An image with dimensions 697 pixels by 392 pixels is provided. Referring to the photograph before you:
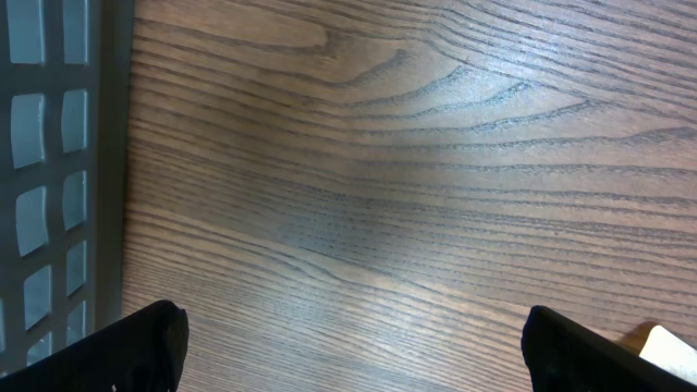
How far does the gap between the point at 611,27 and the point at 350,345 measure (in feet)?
0.736

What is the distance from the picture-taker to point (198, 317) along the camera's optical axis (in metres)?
0.237

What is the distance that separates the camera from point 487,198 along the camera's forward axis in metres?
0.192

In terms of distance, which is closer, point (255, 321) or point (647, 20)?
point (647, 20)

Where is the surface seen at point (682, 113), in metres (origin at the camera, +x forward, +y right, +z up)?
(0.169, 0.159, 0.040)

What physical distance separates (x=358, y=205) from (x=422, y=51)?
8.6 centimetres

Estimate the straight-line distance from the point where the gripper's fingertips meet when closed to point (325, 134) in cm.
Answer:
11.7

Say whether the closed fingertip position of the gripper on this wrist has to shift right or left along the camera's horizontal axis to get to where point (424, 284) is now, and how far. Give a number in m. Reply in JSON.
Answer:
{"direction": "right", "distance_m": 0.045}

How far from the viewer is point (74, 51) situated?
5.43 inches

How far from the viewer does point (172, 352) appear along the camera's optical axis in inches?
3.69

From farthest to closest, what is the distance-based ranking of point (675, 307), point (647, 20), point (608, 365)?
point (675, 307) → point (647, 20) → point (608, 365)

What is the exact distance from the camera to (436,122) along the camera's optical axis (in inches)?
7.16

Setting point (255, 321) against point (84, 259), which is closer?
point (84, 259)

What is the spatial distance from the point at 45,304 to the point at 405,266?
0.175 metres

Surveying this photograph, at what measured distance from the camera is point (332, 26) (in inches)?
6.81

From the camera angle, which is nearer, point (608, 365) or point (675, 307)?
point (608, 365)

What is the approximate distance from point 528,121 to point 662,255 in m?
0.108

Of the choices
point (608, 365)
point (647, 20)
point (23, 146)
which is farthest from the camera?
point (647, 20)

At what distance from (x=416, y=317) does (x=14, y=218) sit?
0.199 m

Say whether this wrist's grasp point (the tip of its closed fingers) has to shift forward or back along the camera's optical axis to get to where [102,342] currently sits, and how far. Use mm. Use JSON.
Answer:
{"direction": "back", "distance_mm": 27}

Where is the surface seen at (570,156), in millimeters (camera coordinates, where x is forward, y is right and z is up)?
(180, 112, 21)

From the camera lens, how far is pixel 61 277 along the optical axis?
0.159 meters

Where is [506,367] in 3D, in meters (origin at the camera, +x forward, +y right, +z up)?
(0.225, 0.099, -0.109)

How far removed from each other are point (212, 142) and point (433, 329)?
0.174 m

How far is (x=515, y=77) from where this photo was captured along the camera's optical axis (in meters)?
0.171

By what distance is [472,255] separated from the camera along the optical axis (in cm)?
20.3

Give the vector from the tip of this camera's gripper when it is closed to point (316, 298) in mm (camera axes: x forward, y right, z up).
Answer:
(128, -21, -30)
